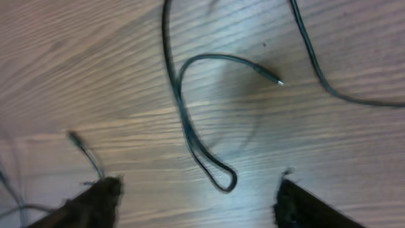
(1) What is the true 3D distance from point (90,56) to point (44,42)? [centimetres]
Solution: roughly 7.5 centimetres
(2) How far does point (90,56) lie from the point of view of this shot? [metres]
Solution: Around 0.271 metres.
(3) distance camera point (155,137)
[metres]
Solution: 0.287 metres from the camera.
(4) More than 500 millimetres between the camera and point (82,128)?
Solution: No
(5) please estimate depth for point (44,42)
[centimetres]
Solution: It's roughly 28.2 centimetres from the lens.
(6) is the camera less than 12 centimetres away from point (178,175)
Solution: No
